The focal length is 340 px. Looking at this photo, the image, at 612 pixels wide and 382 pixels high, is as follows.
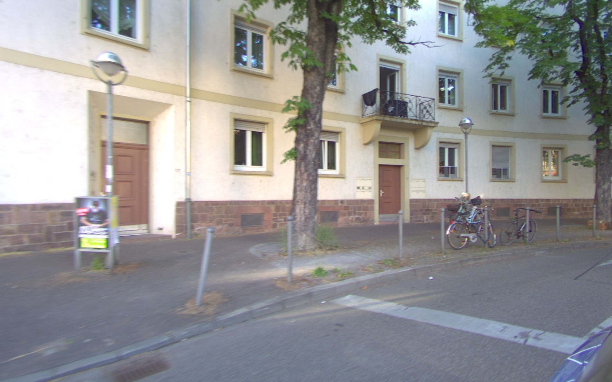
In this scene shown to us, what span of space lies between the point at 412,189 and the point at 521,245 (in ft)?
18.0

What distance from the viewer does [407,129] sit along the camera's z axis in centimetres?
1410

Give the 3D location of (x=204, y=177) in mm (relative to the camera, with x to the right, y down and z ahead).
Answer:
(-2899, -362, 9751)

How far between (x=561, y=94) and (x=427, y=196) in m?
9.17

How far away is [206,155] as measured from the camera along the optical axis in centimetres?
980

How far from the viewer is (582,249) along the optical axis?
29.4 ft

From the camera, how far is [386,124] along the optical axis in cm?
1356

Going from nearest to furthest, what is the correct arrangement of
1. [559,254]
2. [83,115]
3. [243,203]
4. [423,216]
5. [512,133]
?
[83,115]
[559,254]
[243,203]
[423,216]
[512,133]

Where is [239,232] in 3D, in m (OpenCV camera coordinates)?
(-1.99, 1.21, 10.30)

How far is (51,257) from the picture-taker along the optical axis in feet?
21.9

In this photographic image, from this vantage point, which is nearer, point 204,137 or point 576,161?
point 204,137

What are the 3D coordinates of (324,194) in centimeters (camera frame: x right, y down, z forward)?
(64, 13, 1223)

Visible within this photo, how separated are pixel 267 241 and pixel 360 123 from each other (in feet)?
21.1

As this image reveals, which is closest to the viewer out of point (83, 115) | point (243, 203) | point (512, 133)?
point (83, 115)

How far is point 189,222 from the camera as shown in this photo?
9.29 meters

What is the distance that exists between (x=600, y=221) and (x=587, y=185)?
16.7ft

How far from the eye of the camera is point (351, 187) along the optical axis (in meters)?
12.9

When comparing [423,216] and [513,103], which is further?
[513,103]

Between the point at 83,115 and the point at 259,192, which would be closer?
the point at 83,115

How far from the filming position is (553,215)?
16.6 m

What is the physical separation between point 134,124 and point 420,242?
327 inches

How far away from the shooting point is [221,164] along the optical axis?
10.1 metres

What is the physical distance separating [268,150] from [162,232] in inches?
157
